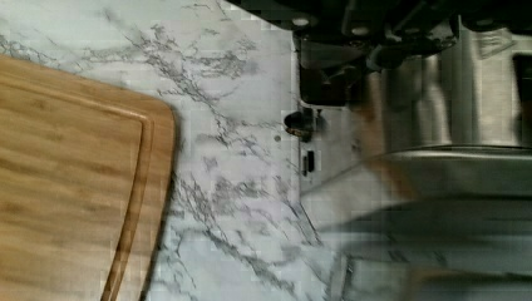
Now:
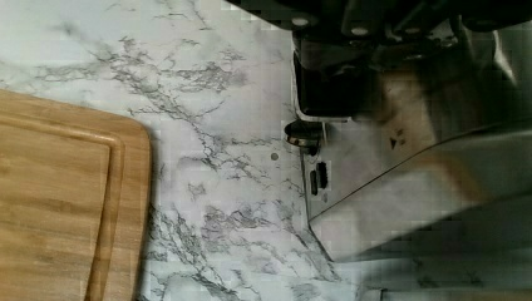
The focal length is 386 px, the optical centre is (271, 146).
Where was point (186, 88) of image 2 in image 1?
[206, 73]
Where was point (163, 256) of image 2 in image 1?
[181, 214]
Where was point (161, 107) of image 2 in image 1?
[184, 89]
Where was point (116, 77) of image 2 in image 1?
[147, 60]
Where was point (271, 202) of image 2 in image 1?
[271, 177]
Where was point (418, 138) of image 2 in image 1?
[372, 148]
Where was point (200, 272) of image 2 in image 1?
[209, 229]
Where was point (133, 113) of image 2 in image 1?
[161, 94]
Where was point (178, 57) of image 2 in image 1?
[201, 45]
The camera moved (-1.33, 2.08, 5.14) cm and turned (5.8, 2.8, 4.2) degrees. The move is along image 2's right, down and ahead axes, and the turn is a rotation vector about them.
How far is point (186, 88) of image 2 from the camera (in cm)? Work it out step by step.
In image 1: (206, 73)
Lens distortion: small
Corrected for the turn = (206, 73) rotated by (-5.8, -2.8, -4.2) degrees = (184, 118)
Disparity in y = 118 − 88 = 30 px
Pixels from centre = 118 − 146 = -28 px
Depth = (focal length × move down − pixels from centre × move ahead) ÷ disparity = (386 × 2.08 − (-28) × 5.14) ÷ 30 = (802.88 − (-143.92)) ÷ 30 = 946.8 ÷ 30 = 31.6 cm
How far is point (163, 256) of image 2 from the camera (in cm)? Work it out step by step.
In image 1: (181, 214)
Lens distortion: small
Corrected for the turn = (181, 214) rotated by (-5.8, -2.8, -4.2) degrees = (165, 264)
Disparity in y = 264 − 256 = 8 px, too small to triangulate
Depth ≈ 25.8 cm
